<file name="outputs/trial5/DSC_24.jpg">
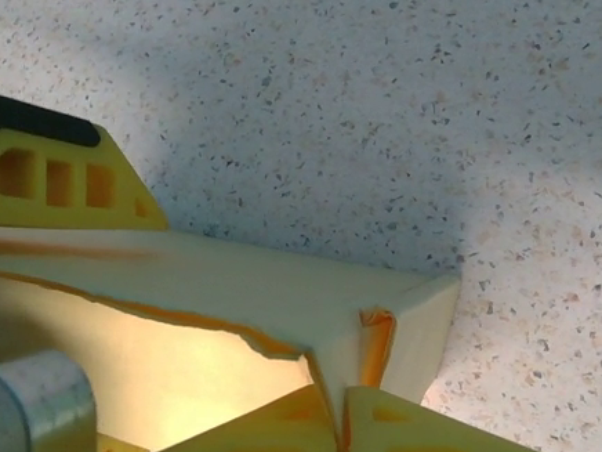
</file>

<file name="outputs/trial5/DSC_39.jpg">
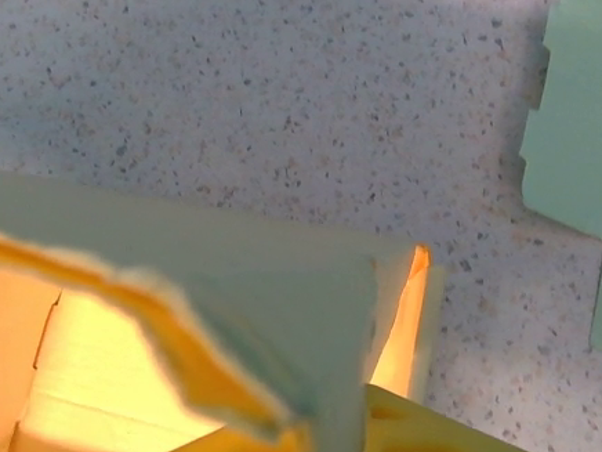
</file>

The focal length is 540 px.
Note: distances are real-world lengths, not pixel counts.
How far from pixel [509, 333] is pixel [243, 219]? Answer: Roughly 111 mm.
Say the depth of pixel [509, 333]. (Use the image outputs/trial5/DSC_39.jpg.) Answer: 190 mm.
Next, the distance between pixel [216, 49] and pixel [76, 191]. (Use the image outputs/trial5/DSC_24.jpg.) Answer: Around 140 mm, point to point.
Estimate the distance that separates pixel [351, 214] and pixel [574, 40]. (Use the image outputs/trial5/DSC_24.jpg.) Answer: About 105 mm.
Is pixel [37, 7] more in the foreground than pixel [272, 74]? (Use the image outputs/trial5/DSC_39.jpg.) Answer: no
